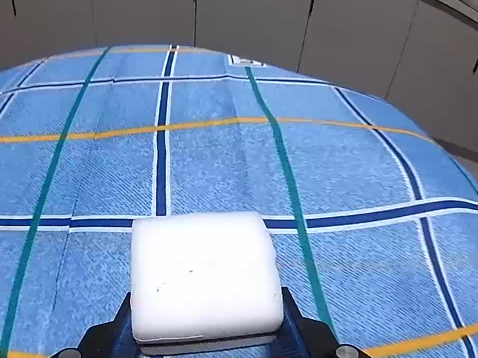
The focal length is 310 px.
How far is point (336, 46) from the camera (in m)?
0.995
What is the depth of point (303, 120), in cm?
20.7
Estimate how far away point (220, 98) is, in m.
0.233
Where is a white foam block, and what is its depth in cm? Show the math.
Location: (203, 274)
Edges: (131, 284), (276, 270)
Size in the image = √((276 - 131)² + (284 - 270)²) = 146 px
Actual size ≈ 5.4 cm
Depth = focal length · actual size / size in the image = 310 · 5.4 / 146 = 11.5 cm
